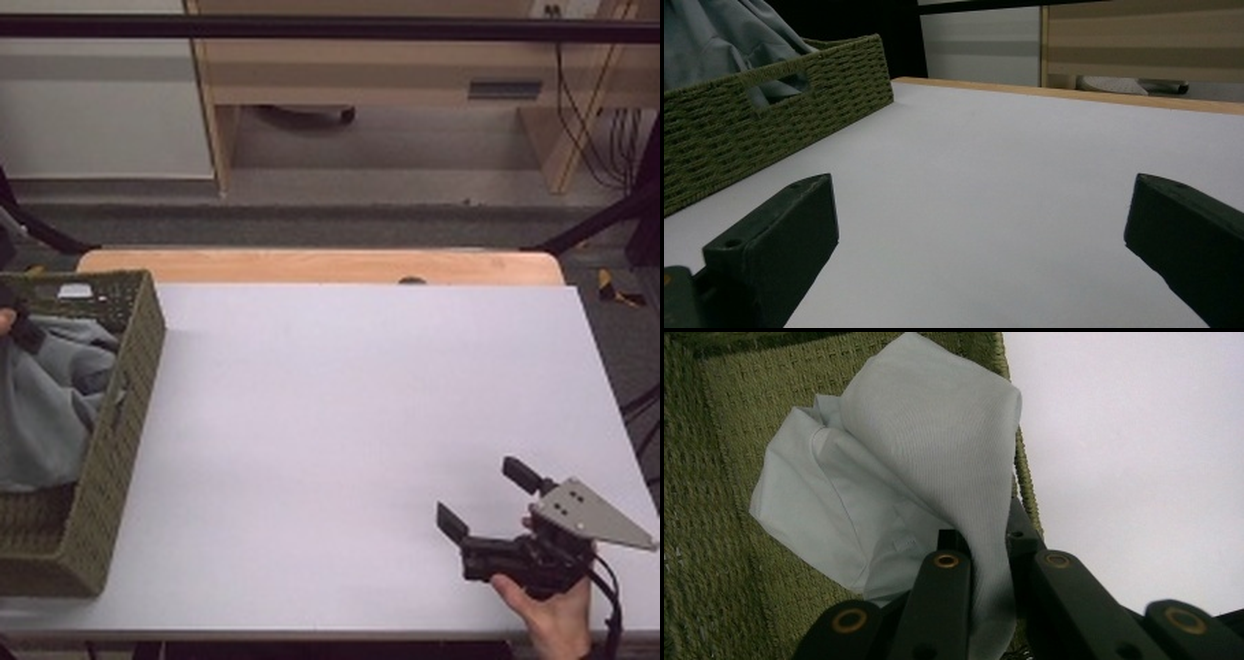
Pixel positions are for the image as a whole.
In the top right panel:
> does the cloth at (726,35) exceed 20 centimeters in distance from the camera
yes
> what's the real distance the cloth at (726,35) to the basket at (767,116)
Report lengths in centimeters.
roughly 11.1 centimeters
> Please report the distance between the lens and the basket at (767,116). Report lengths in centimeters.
It's roughly 38.4 centimeters from the lens.
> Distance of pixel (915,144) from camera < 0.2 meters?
no
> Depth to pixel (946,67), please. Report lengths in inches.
Roughly 72.4 inches from the viewpoint.
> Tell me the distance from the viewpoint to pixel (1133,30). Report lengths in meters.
Close to 1.210 meters.
